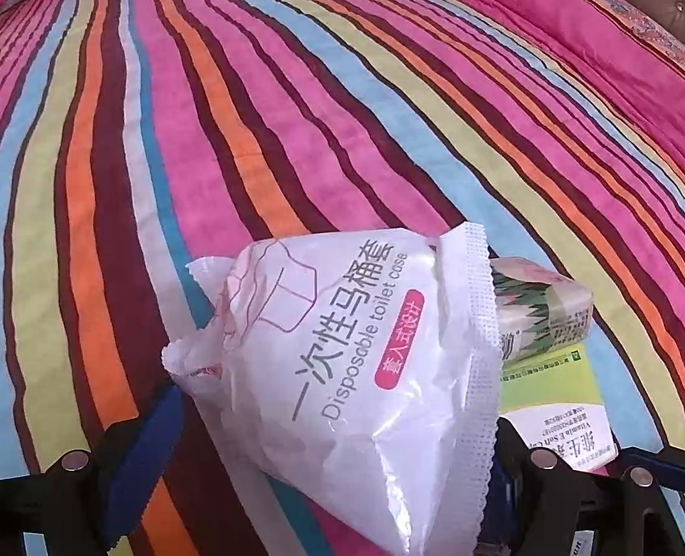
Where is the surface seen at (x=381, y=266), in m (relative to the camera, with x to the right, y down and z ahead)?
(0.010, -0.003, 0.098)

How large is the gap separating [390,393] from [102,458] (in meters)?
0.066

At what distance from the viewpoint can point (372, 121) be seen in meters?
0.231

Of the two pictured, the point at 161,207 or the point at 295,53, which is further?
the point at 295,53

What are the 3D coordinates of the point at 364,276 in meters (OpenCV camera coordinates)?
(0.005, 0.000, 0.095)

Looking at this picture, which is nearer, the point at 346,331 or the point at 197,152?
the point at 346,331

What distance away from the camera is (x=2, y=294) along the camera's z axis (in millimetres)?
137

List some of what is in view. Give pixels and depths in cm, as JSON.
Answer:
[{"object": "white packet", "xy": [358, 382], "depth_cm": 7.9}]

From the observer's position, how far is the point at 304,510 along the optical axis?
0.115m

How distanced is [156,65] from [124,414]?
281 mm

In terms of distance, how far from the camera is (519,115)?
10.77 inches

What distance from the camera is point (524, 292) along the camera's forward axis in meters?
0.123

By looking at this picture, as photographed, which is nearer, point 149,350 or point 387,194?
point 149,350

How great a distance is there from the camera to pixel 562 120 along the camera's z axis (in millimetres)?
287

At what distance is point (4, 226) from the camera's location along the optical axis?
157 millimetres

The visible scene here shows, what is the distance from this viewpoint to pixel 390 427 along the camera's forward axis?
2.93 inches

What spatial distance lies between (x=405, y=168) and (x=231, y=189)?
0.098 metres

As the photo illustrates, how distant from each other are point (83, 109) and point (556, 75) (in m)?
0.484
